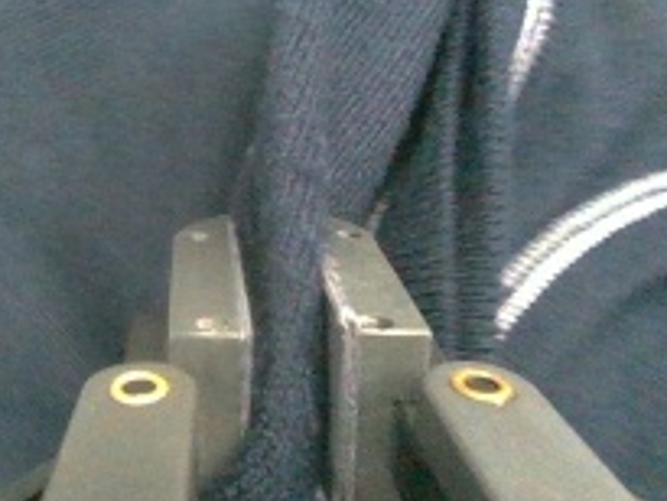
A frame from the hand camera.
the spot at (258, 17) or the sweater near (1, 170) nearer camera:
sweater near (1, 170)
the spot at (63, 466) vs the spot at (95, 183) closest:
spot at (63, 466)
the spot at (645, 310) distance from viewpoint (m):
0.171
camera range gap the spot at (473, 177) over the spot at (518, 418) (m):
0.052
